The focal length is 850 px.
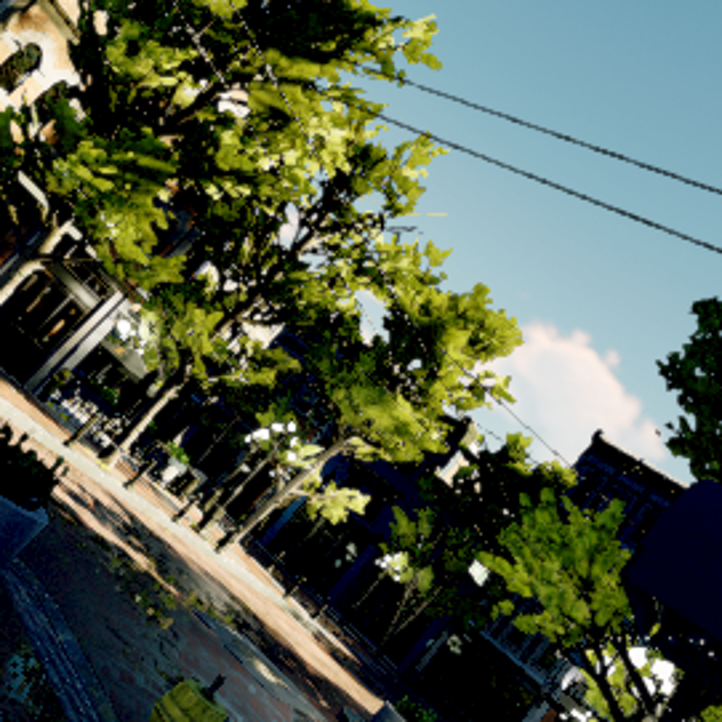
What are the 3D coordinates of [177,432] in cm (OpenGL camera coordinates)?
(-1147, -447, -5370)

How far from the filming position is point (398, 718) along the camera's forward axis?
45.4 feet

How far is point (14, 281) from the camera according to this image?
580 inches

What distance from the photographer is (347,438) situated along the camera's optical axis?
77.8 feet

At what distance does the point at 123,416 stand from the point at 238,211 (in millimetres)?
8609

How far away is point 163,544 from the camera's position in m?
16.2

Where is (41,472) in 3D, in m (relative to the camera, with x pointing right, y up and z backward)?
(-2.51, -0.88, -6.78)

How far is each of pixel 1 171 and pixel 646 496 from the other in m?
31.6

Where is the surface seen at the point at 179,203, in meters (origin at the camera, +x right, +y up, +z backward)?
(-4.49, 3.93, -21.28)

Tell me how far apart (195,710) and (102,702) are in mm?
2758

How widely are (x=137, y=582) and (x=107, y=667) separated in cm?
416

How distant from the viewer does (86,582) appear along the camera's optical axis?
9.03m

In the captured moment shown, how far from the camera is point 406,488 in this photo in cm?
4277

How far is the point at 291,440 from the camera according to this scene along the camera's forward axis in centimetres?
2191

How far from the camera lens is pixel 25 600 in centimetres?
637

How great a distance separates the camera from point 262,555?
38456mm
